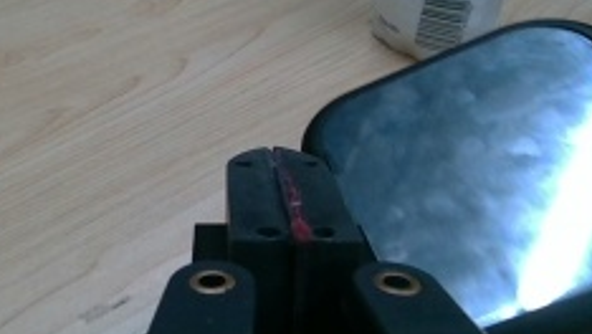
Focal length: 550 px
Which one is closer up, the lid at pixel 517,175 or the spot at pixel 77,82?
Options: the spot at pixel 77,82 | the lid at pixel 517,175
-> the lid at pixel 517,175
Quick check: how far is the spot at pixel 398,1 from the spot at pixel 573,317?
Options: 27 centimeters | 13 centimeters | 58 centimeters
-> 27 centimeters
Out of the spot at pixel 573,317 and the spot at pixel 527,89, which is closer in?
Options: the spot at pixel 573,317 | the spot at pixel 527,89
-> the spot at pixel 573,317
What distance separates the spot at pixel 497,97 from the camera?
Options: 12 centimeters | 23 centimeters | 43 centimeters | 83 centimeters
-> 12 centimeters
What's the depth of the spot at pixel 373,31 in this frame?
Options: 17 centimeters | 37 centimeters | 77 centimeters
-> 37 centimeters
